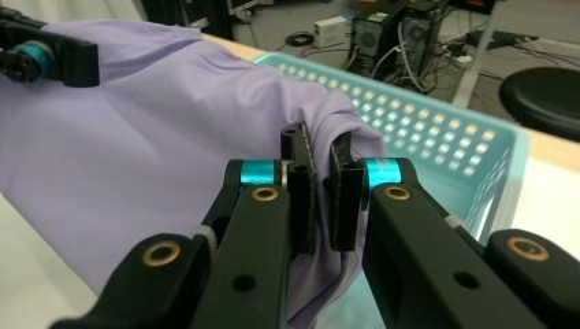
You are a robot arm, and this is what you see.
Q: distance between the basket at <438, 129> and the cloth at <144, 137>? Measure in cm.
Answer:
27.2
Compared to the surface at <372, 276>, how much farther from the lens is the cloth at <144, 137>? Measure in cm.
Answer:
8.2
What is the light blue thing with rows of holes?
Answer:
A plastic basket
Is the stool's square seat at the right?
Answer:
There is a black seat at the right, but it looks round, not square.
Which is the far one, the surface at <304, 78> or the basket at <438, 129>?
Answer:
surface at <304, 78>
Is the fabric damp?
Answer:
I can't tell from the photo whether the fabric is damp.
